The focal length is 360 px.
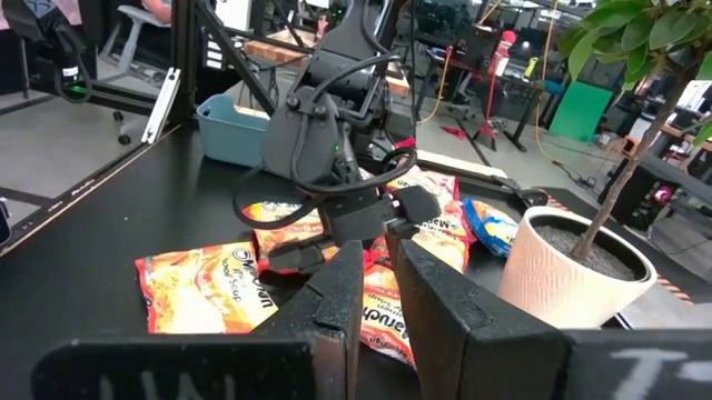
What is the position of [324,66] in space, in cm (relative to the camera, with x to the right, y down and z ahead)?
(-2.7, -12.3, 34.1)

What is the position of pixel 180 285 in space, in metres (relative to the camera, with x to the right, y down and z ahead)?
(-0.157, 0.080, 0.332)

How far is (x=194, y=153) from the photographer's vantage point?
2.035 ft

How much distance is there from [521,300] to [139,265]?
40.0cm

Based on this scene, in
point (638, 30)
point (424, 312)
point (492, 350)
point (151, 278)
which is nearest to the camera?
point (492, 350)

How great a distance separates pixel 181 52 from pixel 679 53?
26.58 inches

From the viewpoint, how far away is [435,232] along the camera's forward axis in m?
0.515

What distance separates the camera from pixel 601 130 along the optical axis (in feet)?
17.471

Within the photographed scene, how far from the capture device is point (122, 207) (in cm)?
45.5

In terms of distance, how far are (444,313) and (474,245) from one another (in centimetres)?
55.4

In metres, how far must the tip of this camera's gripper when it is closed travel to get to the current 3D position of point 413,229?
0.275

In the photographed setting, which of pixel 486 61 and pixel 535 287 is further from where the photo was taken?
pixel 486 61

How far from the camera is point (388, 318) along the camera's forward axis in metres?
0.360

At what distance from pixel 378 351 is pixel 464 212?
34.8cm

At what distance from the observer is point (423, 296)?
0.081 meters

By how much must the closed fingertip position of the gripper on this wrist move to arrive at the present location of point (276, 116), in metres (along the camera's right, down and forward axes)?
(-0.072, -0.084, 0.183)

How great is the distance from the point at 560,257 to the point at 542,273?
0.028 metres

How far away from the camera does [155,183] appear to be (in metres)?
0.516

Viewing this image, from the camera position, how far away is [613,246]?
411 mm

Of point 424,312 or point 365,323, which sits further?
point 365,323

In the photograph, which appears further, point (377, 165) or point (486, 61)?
point (486, 61)

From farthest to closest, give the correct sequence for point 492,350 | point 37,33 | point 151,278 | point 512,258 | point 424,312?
point 37,33, point 512,258, point 151,278, point 424,312, point 492,350

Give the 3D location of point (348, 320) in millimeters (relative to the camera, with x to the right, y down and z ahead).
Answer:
(-1, 21, 64)

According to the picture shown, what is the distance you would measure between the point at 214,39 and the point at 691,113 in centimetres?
478.8

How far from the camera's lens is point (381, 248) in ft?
1.526

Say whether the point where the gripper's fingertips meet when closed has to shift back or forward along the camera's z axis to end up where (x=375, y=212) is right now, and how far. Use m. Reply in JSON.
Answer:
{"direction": "forward", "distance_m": 0.209}

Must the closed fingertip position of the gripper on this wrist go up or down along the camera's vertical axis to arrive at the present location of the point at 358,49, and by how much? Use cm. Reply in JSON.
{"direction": "up", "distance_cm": 16.4}
